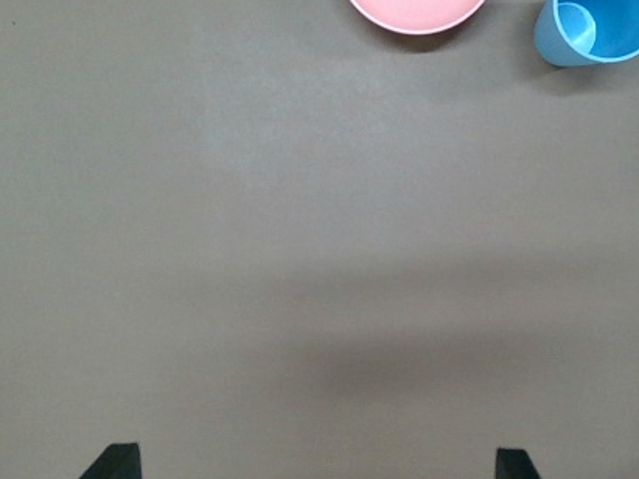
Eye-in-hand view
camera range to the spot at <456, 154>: 0.538 metres
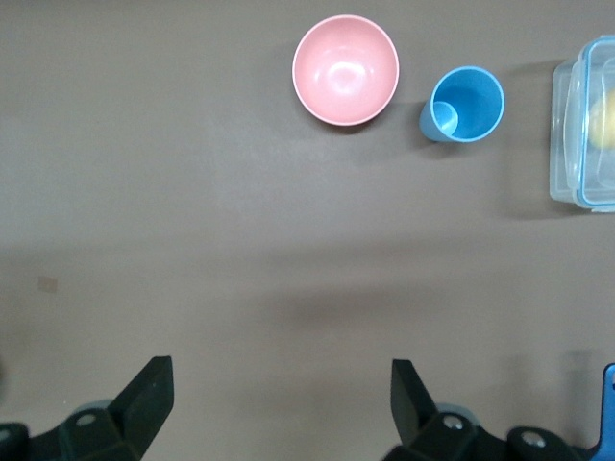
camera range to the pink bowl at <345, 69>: 0.510 metres
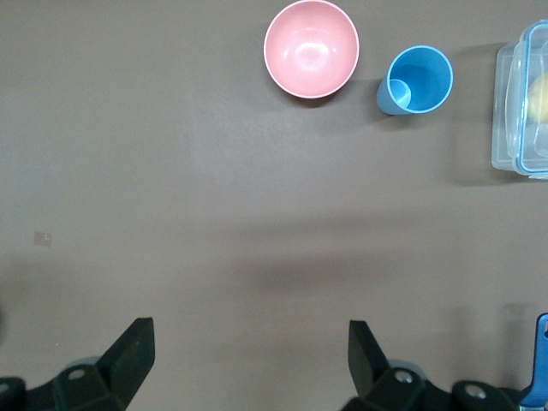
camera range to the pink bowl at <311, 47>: 0.507 metres
